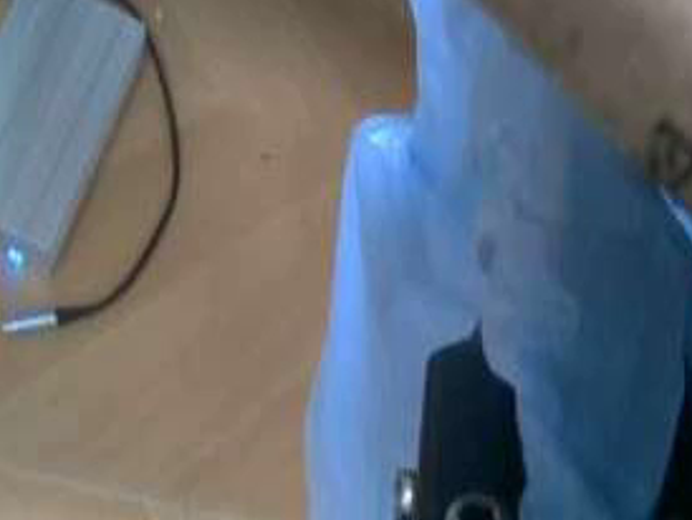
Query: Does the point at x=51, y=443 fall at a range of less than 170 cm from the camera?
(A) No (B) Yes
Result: B
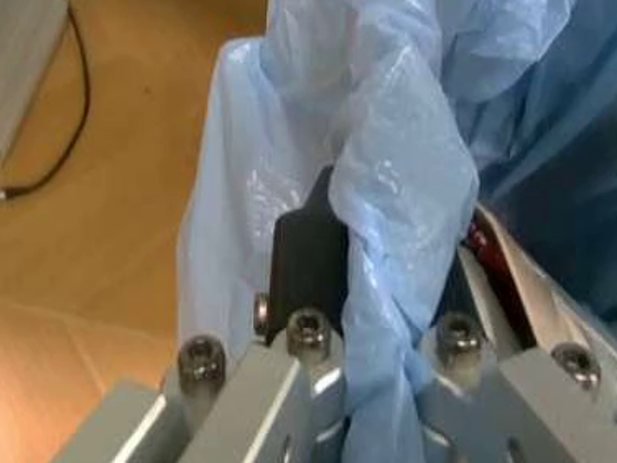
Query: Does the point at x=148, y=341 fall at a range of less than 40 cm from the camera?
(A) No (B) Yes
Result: A
